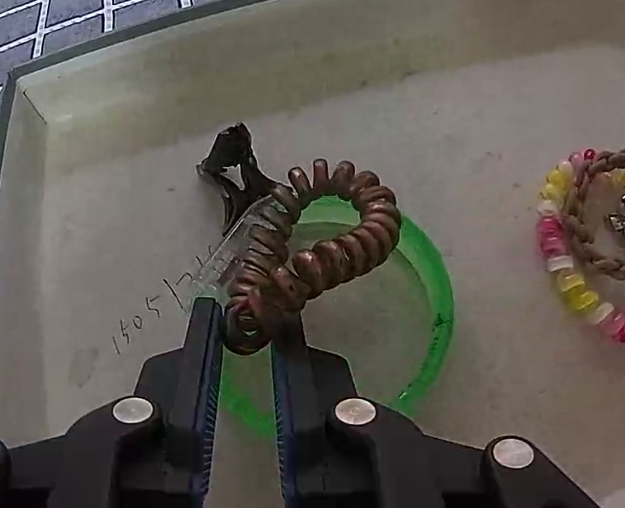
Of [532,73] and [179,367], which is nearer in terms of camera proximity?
[179,367]

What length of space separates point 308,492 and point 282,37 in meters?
0.170

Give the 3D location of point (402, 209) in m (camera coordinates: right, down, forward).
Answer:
(0.030, -0.014, 0.167)

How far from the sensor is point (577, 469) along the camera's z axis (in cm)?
12.5

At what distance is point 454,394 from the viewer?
139mm

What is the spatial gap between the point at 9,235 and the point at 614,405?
201 millimetres

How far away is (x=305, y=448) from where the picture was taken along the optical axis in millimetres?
78

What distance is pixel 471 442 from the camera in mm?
132

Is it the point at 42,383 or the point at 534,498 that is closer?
the point at 534,498

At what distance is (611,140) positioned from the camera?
0.176 m

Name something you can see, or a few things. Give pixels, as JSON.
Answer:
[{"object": "brown spiral coil band", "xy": [327, 238]}, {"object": "translucent green plastic bangle", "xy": [434, 303]}]

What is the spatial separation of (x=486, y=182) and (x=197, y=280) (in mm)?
103

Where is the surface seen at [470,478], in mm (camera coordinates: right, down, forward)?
(25, 35, 71)

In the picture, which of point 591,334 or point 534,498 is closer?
point 534,498

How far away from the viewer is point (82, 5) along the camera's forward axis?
242mm

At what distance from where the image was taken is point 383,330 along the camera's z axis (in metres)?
0.147

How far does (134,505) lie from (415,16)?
20.1 centimetres

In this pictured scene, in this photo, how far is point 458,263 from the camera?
0.157m
